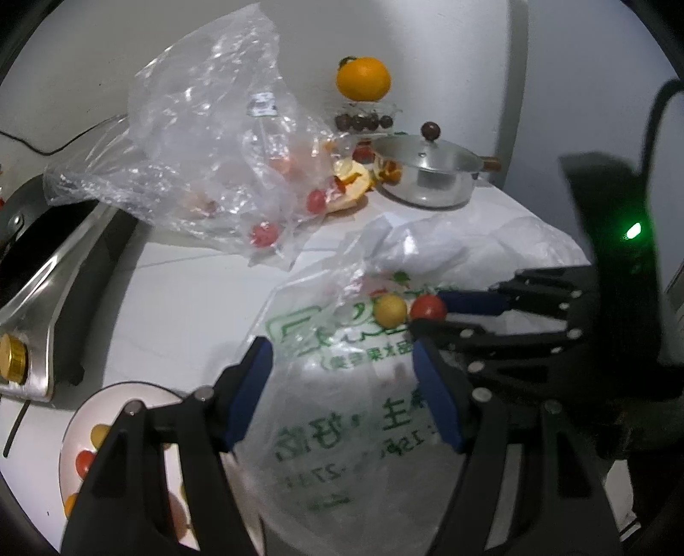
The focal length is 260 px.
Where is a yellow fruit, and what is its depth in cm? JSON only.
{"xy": [390, 311], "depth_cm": 19.0}
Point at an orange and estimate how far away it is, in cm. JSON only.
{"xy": [364, 80], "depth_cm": 34.7}
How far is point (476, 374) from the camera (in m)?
0.101
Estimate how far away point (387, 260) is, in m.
0.171
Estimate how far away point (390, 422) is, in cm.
14.9
